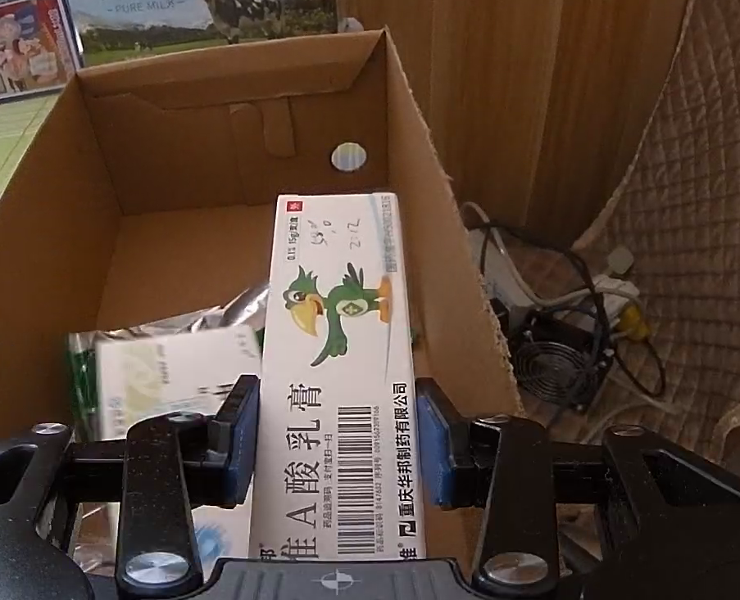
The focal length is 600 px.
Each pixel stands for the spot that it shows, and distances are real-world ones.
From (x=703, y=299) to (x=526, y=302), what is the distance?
0.22m

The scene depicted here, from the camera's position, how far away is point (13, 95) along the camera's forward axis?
583 mm

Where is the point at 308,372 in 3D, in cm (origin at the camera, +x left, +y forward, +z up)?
(1.4, 14.2, -1.7)

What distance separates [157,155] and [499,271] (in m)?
0.44

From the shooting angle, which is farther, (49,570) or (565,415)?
(565,415)

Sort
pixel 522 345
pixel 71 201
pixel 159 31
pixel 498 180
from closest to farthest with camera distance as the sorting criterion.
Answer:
pixel 71 201 < pixel 159 31 < pixel 522 345 < pixel 498 180

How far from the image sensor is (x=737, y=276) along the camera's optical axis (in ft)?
1.96

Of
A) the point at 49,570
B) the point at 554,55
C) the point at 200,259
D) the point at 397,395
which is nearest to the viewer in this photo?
the point at 49,570

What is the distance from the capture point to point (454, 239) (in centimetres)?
24.5

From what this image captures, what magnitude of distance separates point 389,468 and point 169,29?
552 millimetres

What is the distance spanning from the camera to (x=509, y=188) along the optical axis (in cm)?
92.4

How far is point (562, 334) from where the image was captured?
25.90 inches

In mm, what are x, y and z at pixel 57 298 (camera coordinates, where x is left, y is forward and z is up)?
(176, 318, -2)

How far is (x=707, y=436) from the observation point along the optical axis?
0.63 m

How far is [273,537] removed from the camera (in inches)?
4.75

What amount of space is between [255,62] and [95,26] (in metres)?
0.30

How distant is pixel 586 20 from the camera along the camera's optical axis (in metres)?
0.72

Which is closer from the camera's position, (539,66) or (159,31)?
(159,31)

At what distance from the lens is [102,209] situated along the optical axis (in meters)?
0.40

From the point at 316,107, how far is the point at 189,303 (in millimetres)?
156

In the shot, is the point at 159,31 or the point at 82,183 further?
the point at 159,31

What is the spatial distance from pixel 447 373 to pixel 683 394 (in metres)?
0.54

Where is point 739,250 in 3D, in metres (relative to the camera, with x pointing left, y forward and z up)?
(-0.411, 0.592, 0.045)
